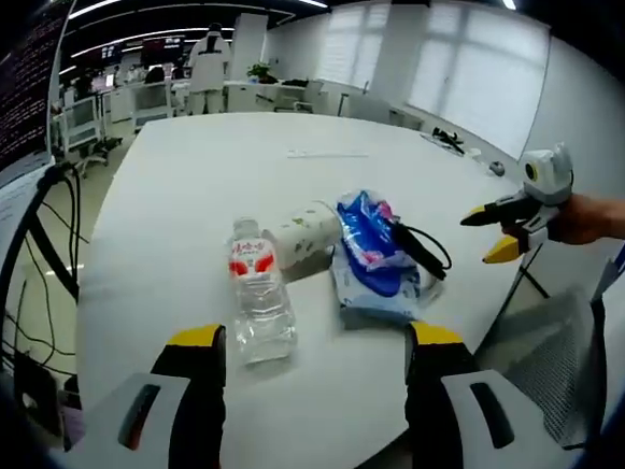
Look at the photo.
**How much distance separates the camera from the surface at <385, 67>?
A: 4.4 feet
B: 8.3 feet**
B

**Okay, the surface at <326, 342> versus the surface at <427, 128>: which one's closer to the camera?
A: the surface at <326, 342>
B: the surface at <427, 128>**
A

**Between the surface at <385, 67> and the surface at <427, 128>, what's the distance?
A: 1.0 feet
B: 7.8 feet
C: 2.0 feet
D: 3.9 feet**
D

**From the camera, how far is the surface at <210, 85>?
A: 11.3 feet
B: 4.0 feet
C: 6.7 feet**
C

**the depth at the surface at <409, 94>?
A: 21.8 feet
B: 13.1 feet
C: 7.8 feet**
C

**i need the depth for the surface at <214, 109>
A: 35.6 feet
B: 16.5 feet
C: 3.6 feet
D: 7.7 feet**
D

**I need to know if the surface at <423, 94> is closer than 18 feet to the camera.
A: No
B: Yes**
B

